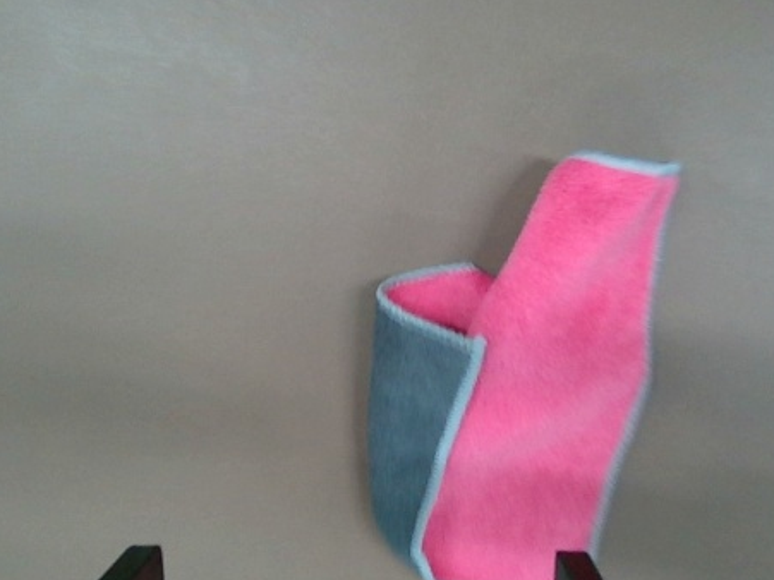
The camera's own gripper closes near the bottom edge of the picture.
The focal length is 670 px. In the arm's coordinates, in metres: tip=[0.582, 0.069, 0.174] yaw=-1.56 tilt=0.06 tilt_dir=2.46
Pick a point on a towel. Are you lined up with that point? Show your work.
Towel: at (510, 378)
Spot straight below the gripper: (396, 396)
Error right in the picture ≈ 0.054 m
Error up in the picture ≈ 0.008 m
Picture right, in the arm's axes = (cos(yaw), sin(yaw)) = (cos(-1.56), sin(-1.56)) = (0.011, -1.000)
Picture up, in the arm's axes = (-sin(yaw), cos(yaw)) = (1.000, 0.011)
Move = error right * picture right + error up * picture up = 0.054 * (0.011, -1.000) + 0.008 * (1.000, 0.011) = (0.009, -0.054) m
Goal = tip + move = (0.582, 0.069) + (0.009, -0.054) = (0.591, 0.015) m
Distance to move = sqrt(0.009^2 + (-0.054)^2) = 0.055 m
Lined up (within 0.02 m)? 0.055 >= 0.02, so no
